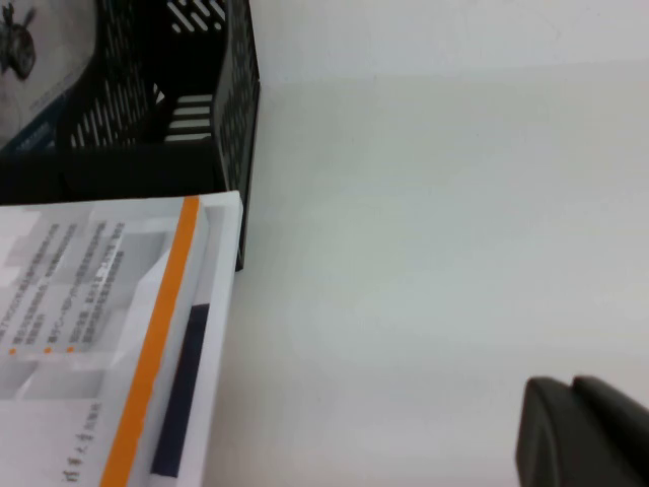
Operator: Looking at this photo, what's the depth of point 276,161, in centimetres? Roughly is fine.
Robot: 47 cm
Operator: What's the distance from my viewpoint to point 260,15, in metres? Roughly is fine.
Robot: 0.53 m
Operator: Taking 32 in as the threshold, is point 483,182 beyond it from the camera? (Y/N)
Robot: N
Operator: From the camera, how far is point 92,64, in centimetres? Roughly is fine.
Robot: 39 cm
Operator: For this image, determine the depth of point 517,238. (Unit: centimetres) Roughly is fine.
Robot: 39 cm
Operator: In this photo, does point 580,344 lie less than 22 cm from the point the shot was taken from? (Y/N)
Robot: N
